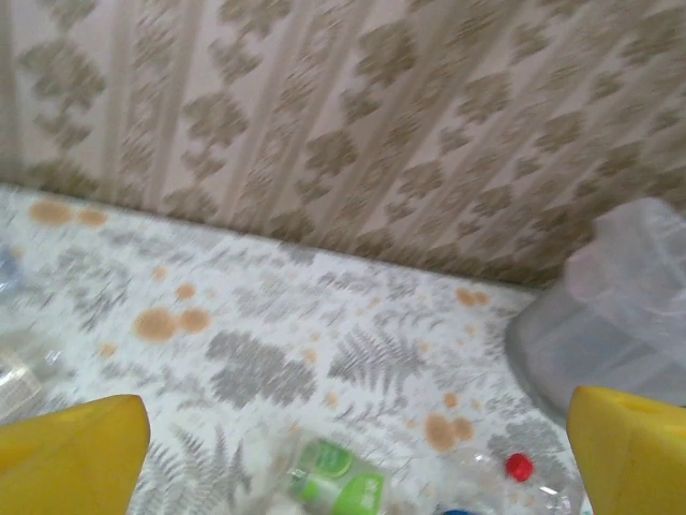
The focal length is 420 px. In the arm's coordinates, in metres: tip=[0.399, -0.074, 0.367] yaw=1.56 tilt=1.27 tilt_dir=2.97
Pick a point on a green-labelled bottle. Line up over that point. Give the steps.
Green-labelled bottle: at (345, 483)
Where the gripper would land: below the picture
Error right in the picture ≈ 0.140 m
Error up in the picture ≈ 0.080 m
Picture right, in the arm's axes = (cos(yaw), sin(yaw)) = (cos(1.56), sin(1.56)) = (0.011, 1.000)
Picture up, in the arm's axes = (-sin(yaw), cos(yaw)) = (-1.000, 0.011)
Move = error right × picture right + error up × picture up = 0.140 × (0.011, 1.000) + 0.080 × (-1.000, 0.011) = (-0.078, 0.141) m
Target = tip + move = (0.399, -0.074) + (-0.078, 0.141) = (0.321, 0.067) m
Length of the move = √((-0.078)² + 0.141²) = 0.161 m
Lined up already (within 0.02 m)? 0.161 ≥ 0.02, so no
